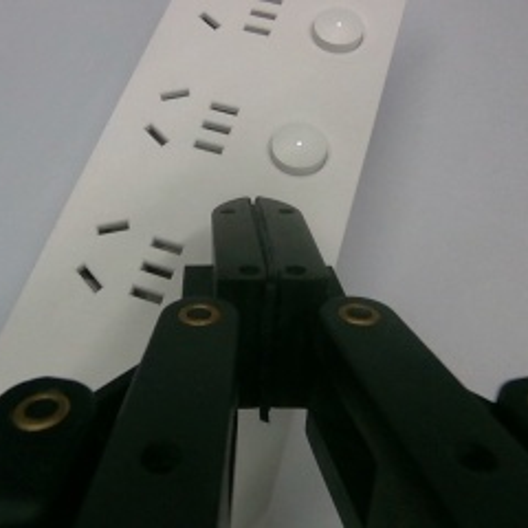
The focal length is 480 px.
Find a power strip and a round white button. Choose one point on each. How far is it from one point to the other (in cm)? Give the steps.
Power strip: at (117, 276), depth ≈ 11.6 cm
Round white button: at (300, 146), depth ≈ 12.4 cm
Offset across the image ≈ 5.7 cm
Depth offset = 12.4 - 11.6 = 0.8 cm
Straight-line distance = sqrt(offset across the image^2 + depth offset^2) = sqrt(5.7^2 + 0.8^2) = 5.8 cm
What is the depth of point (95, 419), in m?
0.062
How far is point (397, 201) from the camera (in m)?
0.152
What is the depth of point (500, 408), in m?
0.061
